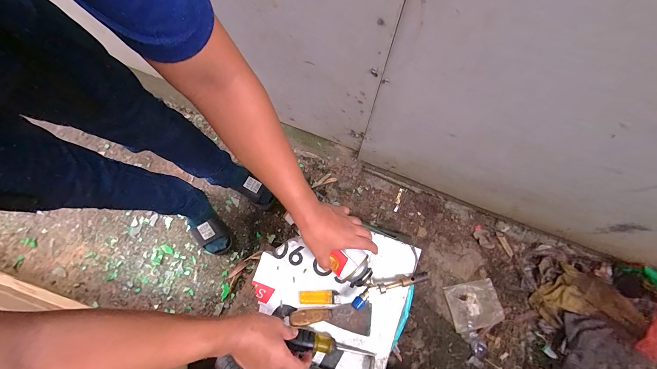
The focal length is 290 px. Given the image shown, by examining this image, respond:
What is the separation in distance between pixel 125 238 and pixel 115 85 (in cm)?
71.9

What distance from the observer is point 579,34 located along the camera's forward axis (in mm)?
320

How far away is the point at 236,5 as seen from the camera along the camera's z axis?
0.464 meters

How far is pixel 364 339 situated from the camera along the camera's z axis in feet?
1.727

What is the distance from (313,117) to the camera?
0.758 metres

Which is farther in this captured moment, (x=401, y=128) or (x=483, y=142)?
(x=401, y=128)

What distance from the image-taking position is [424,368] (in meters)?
0.924

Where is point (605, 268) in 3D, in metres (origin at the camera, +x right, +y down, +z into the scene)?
(0.848, 0.257, 0.879)

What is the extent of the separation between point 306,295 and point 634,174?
59.7cm

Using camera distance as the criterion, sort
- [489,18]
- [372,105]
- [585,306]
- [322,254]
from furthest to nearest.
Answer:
1. [585,306]
2. [372,105]
3. [322,254]
4. [489,18]

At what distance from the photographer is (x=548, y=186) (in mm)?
608

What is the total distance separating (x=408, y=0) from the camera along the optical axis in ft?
1.169

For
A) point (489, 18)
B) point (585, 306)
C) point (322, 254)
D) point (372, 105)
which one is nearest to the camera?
point (489, 18)

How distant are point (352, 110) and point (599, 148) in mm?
440

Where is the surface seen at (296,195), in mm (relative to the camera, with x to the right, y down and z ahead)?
(-46, 15, 408)

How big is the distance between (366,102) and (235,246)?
0.720 meters

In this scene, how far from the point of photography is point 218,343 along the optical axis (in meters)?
0.389

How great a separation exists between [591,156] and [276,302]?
604mm

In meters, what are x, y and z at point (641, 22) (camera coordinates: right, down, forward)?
(0.312, -0.162, 0.286)

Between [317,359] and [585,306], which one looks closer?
[317,359]

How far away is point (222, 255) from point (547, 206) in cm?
98.7

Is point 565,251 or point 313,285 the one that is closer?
point 313,285

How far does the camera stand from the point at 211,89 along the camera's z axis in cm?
31.1
